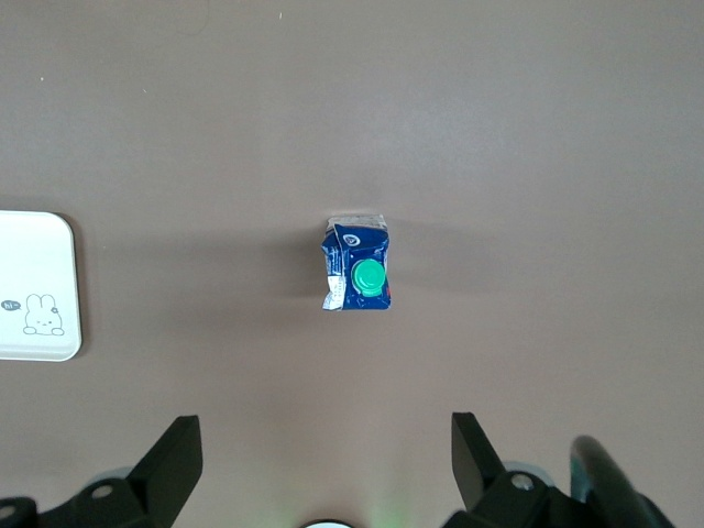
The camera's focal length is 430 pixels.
How far back from the lens is the tray located at x=33, y=265?
Answer: 23.7 in
What's the as-the-crow-flies distance from the milk located at x=360, y=276 to pixel x=234, y=110?
Answer: 12.5 in
Which would the camera see as farther away: pixel x=461, y=54 or the milk located at x=360, y=276?
Answer: pixel x=461, y=54
How far off is pixel x=74, y=248 from whoever took this picture?
Answer: 23.6 in
How much distance separates the camera from pixel x=151, y=297?
Answer: 24.3 in
Could you tell me how far apart pixel x=13, y=359 and the tray located at x=33, y=265 really are?
Answer: 6.0 in
Please give distance of pixel x=275, y=316 from pixel x=74, y=248.
Answer: 11.9 in
What distance is there between pixel x=461, y=54 and pixel x=151, y=297?
Answer: 21.4 in
